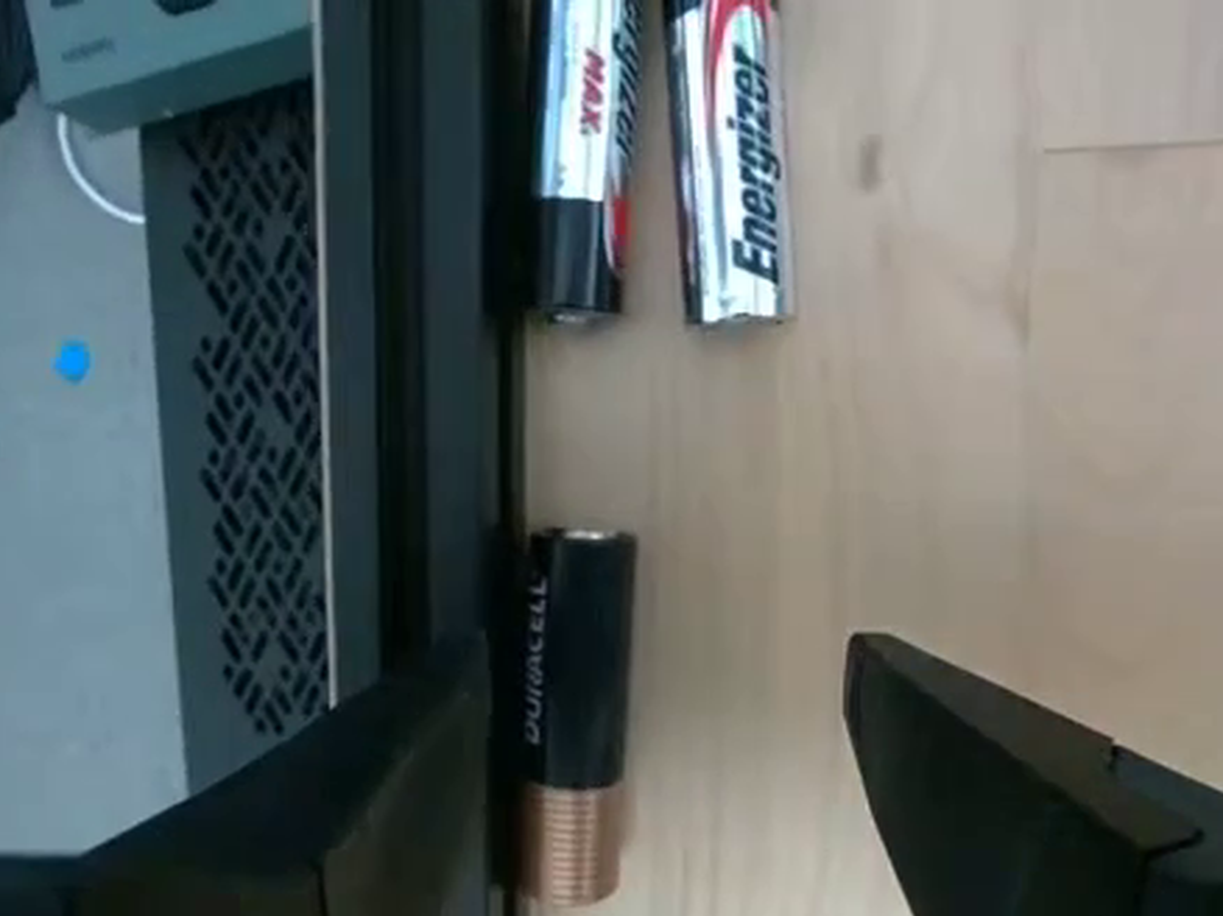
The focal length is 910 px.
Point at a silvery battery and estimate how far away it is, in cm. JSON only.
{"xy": [724, 51], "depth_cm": 10.4}
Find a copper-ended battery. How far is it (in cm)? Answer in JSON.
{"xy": [582, 559], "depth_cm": 11.2}
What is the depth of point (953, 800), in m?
0.084
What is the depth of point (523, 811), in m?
0.119
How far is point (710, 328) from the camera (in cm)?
11.6
